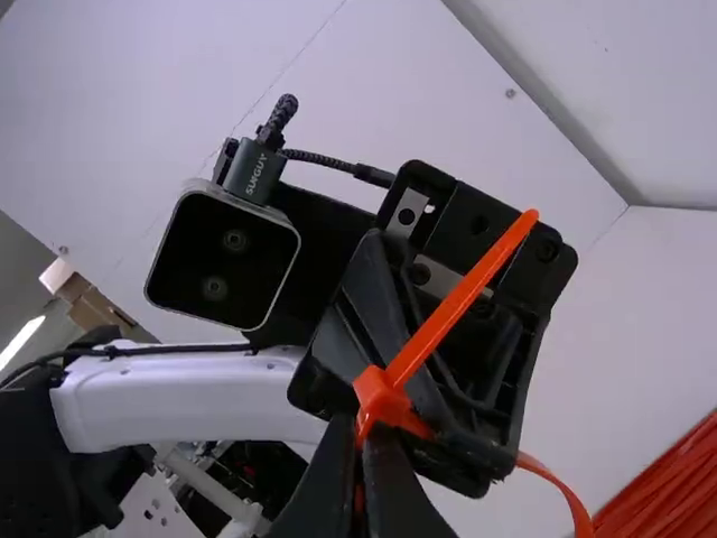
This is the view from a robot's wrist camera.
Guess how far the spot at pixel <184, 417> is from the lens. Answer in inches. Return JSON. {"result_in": 10}
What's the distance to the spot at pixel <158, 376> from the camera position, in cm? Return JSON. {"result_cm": 26}
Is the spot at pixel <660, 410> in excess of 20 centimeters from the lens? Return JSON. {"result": true}
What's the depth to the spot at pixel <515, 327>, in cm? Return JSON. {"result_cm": 13}
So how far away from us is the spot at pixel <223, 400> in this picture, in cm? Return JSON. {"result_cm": 26}
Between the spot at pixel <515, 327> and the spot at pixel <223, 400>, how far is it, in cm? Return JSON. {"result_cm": 19}
